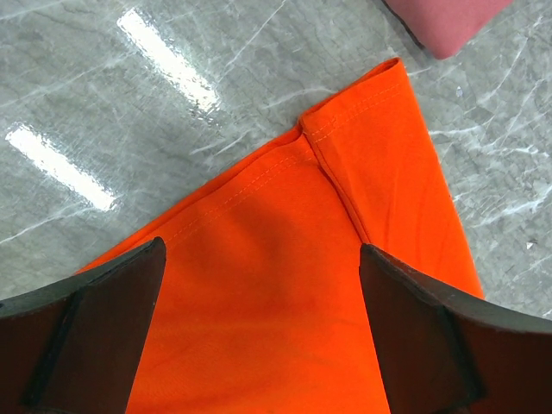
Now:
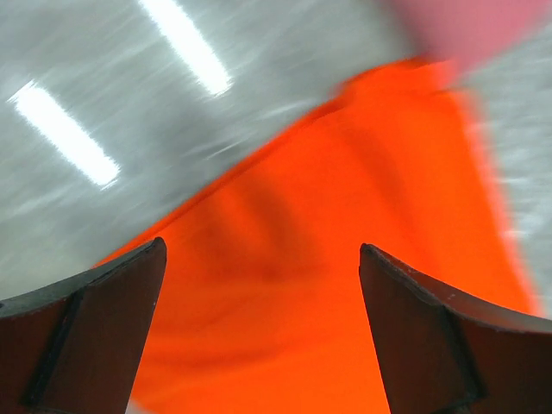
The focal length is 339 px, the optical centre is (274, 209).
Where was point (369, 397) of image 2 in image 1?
hidden
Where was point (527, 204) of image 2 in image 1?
[546, 172]
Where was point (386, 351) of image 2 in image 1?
on the gripper
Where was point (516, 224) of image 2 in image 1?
[536, 194]
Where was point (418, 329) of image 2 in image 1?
on the gripper
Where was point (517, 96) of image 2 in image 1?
[522, 60]
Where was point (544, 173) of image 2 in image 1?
out of view
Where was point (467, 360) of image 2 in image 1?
on the gripper
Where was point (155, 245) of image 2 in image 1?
on the gripper
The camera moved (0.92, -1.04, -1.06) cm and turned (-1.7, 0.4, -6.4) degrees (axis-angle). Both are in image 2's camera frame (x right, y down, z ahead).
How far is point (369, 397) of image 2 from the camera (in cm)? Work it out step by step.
In image 1: hidden, so can't triangulate
Depth by eye ≈ 33.5 cm
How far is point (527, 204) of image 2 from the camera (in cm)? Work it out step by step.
In image 1: (546, 172)
Lens distortion: small
With the camera's turn undone = (546, 172) rotated by (1.7, -0.4, 6.4) degrees = (546, 192)
Disparity in x = 546 − 527 = 19 px
Pixels from centre = 546 − 274 = 272 px
Depth = (focal length × move right − pixels from centre × move ahead) ÷ disparity = (339 × 0.92 − 272 × (-1.06)) ÷ 19 = (311.88 − (-288.32)) ÷ 19 = 600.2 ÷ 19 = 31.6 cm
